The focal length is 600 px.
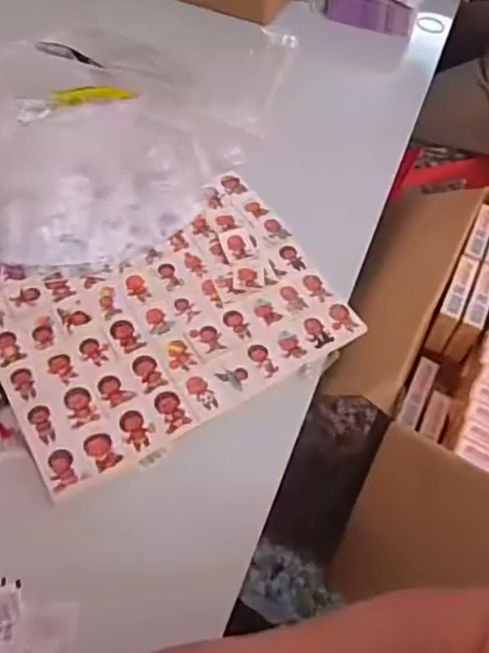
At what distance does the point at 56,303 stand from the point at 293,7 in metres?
0.611

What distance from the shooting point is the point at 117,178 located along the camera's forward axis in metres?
0.579

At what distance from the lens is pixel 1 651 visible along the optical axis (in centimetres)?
41.4

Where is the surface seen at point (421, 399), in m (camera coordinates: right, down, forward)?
(0.185, 0.073, 0.631)

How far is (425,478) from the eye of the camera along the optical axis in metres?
0.508

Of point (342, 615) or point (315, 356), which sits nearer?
point (342, 615)

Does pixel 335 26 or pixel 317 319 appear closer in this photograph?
pixel 317 319

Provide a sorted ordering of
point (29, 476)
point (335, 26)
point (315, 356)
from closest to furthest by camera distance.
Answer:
1. point (29, 476)
2. point (315, 356)
3. point (335, 26)

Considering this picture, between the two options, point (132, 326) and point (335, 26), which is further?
point (335, 26)

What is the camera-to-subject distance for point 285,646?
1.091ft

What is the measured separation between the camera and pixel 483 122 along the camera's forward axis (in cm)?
96.0

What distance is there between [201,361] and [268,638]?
0.788ft

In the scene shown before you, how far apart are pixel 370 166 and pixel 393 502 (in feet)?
2.064

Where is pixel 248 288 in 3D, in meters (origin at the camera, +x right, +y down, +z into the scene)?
(0.005, -0.038, 0.568)

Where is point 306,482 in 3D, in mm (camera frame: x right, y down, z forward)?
(123, 299, 1218)

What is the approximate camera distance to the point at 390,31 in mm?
851

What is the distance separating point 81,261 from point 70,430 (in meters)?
0.156

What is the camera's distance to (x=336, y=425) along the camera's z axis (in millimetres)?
1218

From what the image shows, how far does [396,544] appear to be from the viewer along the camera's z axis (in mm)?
519

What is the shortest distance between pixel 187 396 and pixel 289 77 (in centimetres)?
63.7

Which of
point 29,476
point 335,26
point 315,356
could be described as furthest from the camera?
point 335,26

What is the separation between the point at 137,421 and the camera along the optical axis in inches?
19.48

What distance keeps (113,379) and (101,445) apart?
56mm
